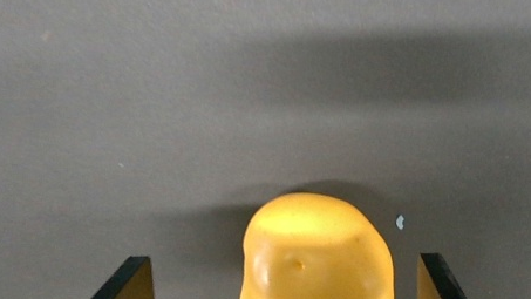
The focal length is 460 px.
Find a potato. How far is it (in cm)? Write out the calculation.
Position in the image: (314, 290)
Edge pixels: (240, 290), (394, 290)
Apparent size = 394 - 240 = 154 px
Actual size ≈ 5.9 cm
Distance from the camera = focal length * actual size / apparent size = 460 * 5.9 / 154 = 17.6 cm
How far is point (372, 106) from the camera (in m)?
0.188
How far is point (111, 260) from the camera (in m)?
0.209
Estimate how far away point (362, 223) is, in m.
0.176
